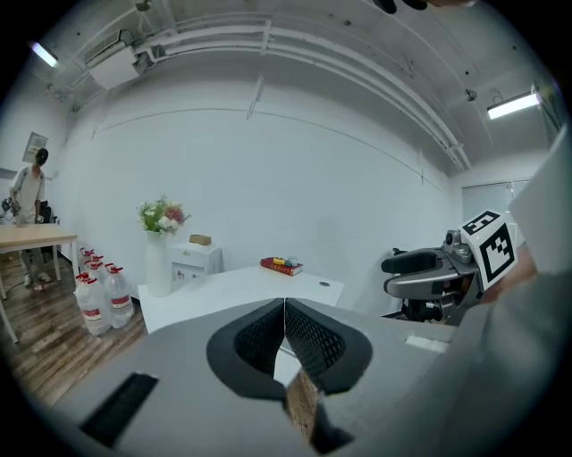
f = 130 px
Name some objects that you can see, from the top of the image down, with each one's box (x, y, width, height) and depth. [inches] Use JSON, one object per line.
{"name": "brown box", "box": [189, 235, 23, 10], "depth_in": 35.7}
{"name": "white cabinet", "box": [169, 242, 54, 39], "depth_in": 30.7}
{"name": "red book", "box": [260, 257, 43, 20], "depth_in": 38.6}

